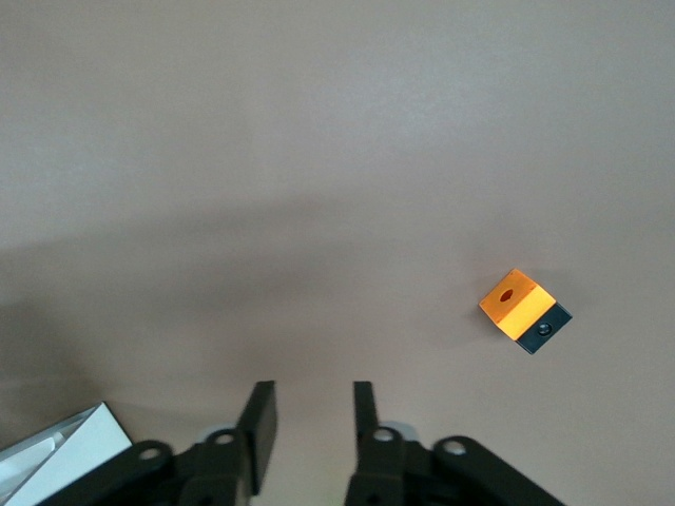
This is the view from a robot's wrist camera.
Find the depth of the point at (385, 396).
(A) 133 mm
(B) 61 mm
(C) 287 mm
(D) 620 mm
D
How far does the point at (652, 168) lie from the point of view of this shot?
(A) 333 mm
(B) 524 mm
B
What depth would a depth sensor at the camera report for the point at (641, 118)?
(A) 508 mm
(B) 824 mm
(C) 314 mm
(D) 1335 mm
A
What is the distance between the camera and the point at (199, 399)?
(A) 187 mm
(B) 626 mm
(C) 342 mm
B
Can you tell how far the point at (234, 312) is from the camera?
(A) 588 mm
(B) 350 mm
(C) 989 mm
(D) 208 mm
A
